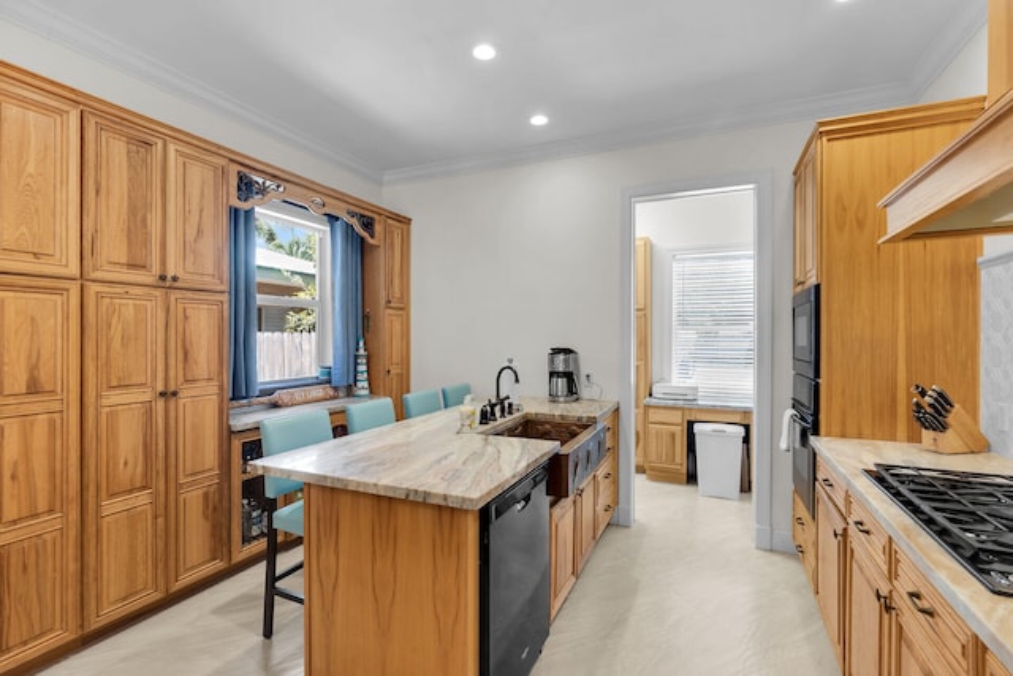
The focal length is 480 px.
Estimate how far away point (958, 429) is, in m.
1.957
